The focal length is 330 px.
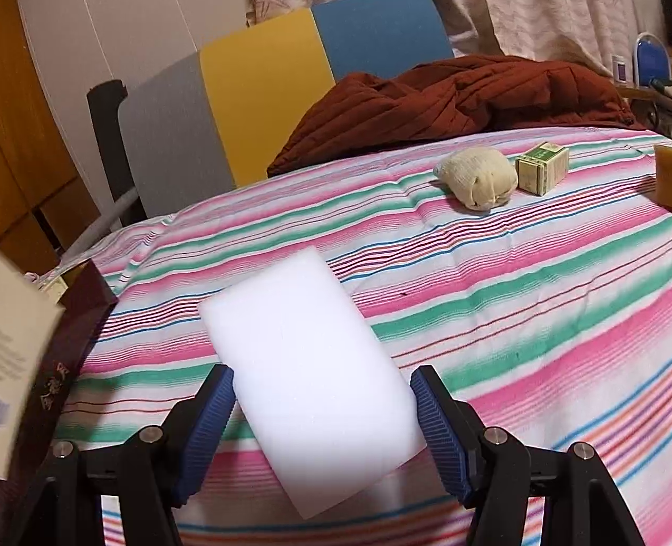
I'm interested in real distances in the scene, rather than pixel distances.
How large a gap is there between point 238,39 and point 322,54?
272mm

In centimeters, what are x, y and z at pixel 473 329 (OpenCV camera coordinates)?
(7.2, 2.9, 15.7)

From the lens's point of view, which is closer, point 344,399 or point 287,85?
point 344,399

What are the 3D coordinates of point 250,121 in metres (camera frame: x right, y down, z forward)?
(-0.246, -0.447, 0.856)

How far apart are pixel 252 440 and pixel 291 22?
1.03m

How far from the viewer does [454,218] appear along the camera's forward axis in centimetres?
24.5

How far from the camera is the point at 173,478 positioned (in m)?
0.06

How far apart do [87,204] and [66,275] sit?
53.43 inches

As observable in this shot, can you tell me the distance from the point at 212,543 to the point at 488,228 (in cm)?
25.9

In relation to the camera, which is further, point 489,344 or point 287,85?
point 287,85

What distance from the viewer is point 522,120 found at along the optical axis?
0.40 meters

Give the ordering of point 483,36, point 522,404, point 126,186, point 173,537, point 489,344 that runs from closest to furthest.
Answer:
point 173,537 < point 522,404 < point 489,344 < point 483,36 < point 126,186

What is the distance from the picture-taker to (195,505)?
0.353 feet

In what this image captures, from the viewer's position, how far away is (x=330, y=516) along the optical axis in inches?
3.87

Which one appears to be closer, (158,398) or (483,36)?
(158,398)

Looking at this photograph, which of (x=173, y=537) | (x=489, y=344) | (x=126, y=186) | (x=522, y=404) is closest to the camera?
(x=173, y=537)

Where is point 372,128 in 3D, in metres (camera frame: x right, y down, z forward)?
(0.047, -0.185, 0.386)

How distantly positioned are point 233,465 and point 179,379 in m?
0.07

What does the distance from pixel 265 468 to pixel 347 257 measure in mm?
157

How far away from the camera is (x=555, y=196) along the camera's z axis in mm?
237

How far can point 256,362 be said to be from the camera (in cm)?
11.7

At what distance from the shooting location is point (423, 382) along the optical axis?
105mm

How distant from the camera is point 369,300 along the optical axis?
0.20 m
